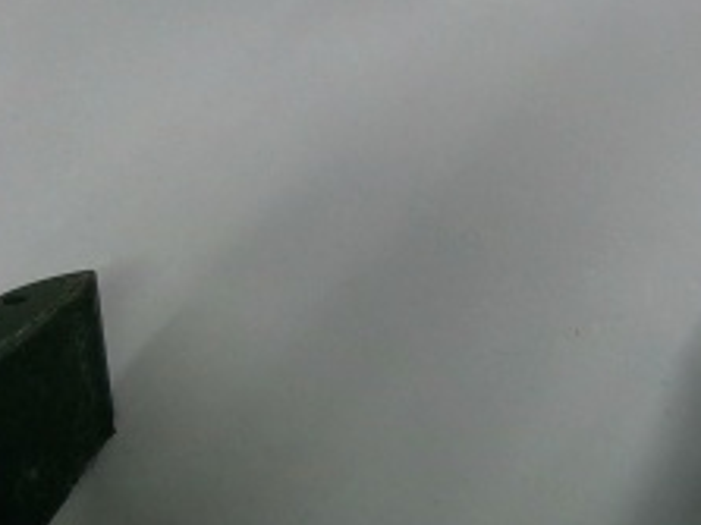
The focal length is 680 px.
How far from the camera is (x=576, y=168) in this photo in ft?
0.365

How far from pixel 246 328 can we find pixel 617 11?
88 millimetres

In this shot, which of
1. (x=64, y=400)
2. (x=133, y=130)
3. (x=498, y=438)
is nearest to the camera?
(x=64, y=400)

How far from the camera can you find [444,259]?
0.106 metres

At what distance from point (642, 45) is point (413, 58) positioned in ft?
0.136

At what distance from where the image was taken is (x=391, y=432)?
97mm

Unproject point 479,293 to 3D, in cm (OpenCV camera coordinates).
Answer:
(2.0, 0.5, 10.4)

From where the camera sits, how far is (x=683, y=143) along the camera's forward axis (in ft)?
0.369

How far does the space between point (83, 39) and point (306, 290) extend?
0.064m

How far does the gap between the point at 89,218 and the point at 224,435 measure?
0.137 ft

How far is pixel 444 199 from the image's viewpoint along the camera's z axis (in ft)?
0.360

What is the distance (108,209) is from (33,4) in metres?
0.047

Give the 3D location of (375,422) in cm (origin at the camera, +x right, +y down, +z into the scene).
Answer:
(0.4, 2.3, 9.7)

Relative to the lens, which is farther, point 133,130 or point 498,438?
point 133,130

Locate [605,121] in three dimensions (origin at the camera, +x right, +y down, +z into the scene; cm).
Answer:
(4.3, -2.4, 11.4)

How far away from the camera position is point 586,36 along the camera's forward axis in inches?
4.77

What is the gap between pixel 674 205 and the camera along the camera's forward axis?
0.356 ft

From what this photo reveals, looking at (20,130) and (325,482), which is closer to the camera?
(325,482)

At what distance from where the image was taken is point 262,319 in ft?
0.339

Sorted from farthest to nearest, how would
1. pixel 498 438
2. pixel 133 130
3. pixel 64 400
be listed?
pixel 133 130 → pixel 498 438 → pixel 64 400

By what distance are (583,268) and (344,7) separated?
64mm

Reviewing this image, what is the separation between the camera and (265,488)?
0.309 feet
